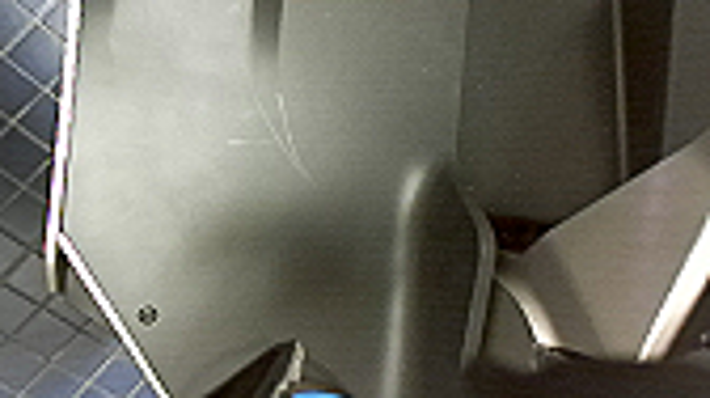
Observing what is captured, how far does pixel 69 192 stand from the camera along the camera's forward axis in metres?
0.187

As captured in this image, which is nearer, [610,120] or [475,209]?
[475,209]

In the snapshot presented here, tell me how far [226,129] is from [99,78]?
65 millimetres

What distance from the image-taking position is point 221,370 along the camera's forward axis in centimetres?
21.1

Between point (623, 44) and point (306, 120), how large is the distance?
310mm

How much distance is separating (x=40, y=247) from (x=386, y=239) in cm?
45.1

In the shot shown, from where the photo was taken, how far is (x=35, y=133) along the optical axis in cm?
43.4

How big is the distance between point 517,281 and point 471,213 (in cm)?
4.4

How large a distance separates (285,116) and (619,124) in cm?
29.8

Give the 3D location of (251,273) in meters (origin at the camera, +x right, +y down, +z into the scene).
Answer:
(-0.056, 0.036, 0.215)

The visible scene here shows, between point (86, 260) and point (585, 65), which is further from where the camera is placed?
point (585, 65)

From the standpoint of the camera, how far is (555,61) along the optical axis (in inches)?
12.51

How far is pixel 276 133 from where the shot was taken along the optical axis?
0.715ft

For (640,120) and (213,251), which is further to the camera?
(640,120)

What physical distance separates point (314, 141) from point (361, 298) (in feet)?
0.325

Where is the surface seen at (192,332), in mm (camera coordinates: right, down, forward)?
(-86, 67, 206)

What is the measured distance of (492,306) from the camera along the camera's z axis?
0.707 feet

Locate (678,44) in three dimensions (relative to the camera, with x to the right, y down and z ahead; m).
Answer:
(0.270, -0.135, 0.308)

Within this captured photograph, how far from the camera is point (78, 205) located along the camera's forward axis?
0.617ft

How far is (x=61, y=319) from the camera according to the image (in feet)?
1.552

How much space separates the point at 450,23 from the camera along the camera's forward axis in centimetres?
24.7
